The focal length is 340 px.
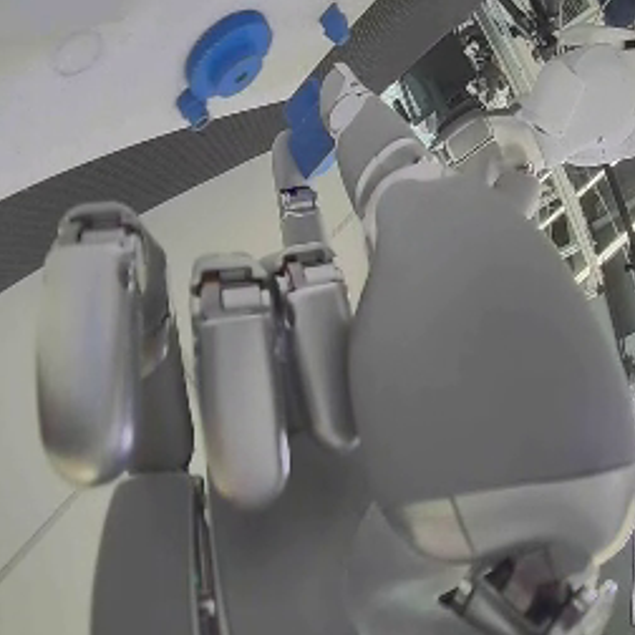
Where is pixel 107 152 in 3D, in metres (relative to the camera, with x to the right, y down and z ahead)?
(-0.151, -0.082, 0.207)

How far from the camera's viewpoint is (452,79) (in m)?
1.583

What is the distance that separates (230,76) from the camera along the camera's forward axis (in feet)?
0.622

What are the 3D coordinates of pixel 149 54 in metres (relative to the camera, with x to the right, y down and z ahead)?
(-0.096, -0.106, 0.151)

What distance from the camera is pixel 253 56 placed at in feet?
0.607

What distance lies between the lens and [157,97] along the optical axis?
7.58 inches

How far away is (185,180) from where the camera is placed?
379mm

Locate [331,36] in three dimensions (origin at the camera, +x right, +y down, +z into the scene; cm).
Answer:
(0.5, -17.7, 23.1)

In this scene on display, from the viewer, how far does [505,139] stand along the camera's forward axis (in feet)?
0.729

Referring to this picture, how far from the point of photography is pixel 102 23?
111 millimetres

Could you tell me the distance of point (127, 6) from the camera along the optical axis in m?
0.112

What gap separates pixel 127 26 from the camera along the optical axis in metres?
0.123
